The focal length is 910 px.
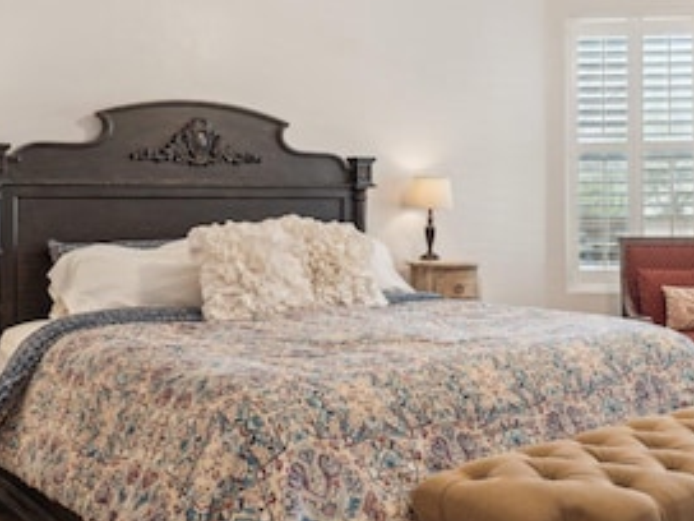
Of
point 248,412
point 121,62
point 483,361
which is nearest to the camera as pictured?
point 248,412

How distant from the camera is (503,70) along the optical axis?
19.3 ft

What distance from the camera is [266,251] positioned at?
3.83 m

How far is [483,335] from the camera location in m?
3.10

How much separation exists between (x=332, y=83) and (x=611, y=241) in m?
2.23

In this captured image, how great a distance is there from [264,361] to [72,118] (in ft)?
6.85

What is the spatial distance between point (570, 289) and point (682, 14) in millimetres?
1977

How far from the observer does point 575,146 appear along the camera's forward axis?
6.06m

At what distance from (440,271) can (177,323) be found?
2064 millimetres

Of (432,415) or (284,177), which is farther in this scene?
(284,177)

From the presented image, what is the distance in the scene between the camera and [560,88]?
605cm

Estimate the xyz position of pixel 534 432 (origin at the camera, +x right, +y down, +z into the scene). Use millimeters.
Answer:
(553, 503, 2683)

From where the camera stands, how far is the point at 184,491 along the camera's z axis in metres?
2.24

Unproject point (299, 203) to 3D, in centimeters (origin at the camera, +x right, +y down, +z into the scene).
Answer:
(-25, -31, 485)

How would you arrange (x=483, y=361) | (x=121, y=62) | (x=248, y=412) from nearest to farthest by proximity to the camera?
(x=248, y=412) → (x=483, y=361) → (x=121, y=62)

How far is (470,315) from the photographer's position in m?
3.68

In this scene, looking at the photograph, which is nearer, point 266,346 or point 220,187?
point 266,346

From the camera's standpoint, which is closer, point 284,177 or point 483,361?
point 483,361

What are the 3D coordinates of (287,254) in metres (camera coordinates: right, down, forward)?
(-0.25, -0.03, 3.92)

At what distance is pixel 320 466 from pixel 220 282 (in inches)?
63.1

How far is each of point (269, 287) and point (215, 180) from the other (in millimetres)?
1035

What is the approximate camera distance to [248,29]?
4.80 m

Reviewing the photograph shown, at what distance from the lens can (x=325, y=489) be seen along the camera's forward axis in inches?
86.0
